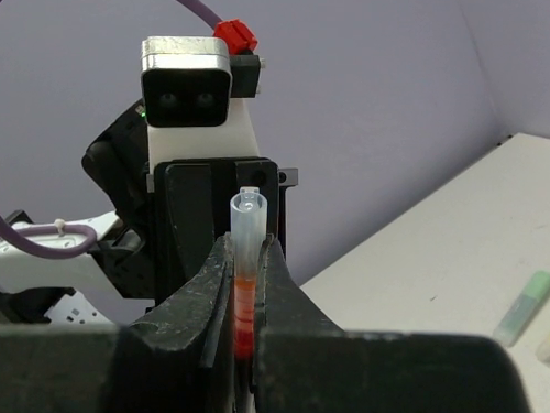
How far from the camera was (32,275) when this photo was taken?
1.365ft

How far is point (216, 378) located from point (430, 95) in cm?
89.0

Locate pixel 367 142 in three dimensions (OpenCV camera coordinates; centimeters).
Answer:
(18.2, -12.6, 85.4)

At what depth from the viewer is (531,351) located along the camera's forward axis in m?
0.53

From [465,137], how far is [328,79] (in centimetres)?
34.2

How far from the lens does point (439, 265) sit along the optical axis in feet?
2.34

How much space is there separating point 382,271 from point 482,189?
0.24 meters

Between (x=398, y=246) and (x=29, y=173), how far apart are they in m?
0.65

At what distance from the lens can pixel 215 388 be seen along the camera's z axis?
0.07 metres

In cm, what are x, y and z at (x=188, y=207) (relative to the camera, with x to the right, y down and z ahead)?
(-4.0, 0.0, 20.0)

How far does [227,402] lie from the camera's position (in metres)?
0.09

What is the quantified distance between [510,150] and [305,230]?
17.08 inches

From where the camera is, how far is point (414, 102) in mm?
857

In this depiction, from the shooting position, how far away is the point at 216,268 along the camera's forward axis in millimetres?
114

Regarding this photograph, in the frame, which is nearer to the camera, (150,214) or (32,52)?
(150,214)

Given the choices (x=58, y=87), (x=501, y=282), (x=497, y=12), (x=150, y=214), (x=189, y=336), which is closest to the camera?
(x=189, y=336)

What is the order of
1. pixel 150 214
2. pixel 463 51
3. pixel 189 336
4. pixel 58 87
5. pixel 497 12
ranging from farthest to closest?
pixel 463 51 → pixel 497 12 → pixel 58 87 → pixel 150 214 → pixel 189 336

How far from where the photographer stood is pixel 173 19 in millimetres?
682

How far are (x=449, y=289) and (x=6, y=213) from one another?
2.358ft

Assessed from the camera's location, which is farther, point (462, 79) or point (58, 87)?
point (462, 79)

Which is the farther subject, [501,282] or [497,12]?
[497,12]

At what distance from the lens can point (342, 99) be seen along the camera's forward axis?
2.657 ft

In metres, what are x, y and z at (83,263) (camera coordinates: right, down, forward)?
(-0.163, 0.048, 0.363)
